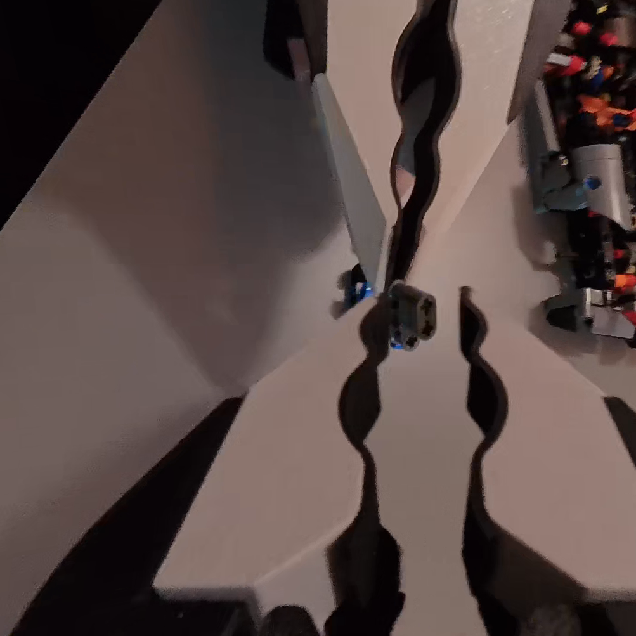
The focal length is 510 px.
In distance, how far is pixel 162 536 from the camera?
7.3cm

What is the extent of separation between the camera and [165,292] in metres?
0.227

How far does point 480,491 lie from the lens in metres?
0.071

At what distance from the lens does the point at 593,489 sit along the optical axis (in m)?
0.068

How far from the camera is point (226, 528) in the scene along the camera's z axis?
0.072 metres

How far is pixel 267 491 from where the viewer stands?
0.253 feet

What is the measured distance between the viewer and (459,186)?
0.155 metres

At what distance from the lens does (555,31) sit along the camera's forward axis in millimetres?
152
